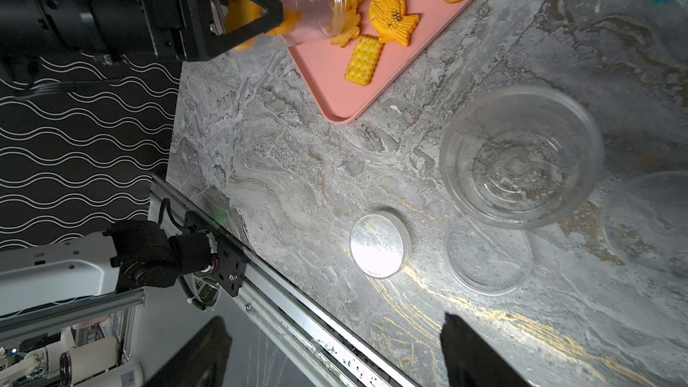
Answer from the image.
With the gripper at the image centre, which of its sides is less likely to bump the lid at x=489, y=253, right or left?
=> left
Where would you grab the lid, its left or right side, to pull it out toward the nearest side edge of the image?
=> right
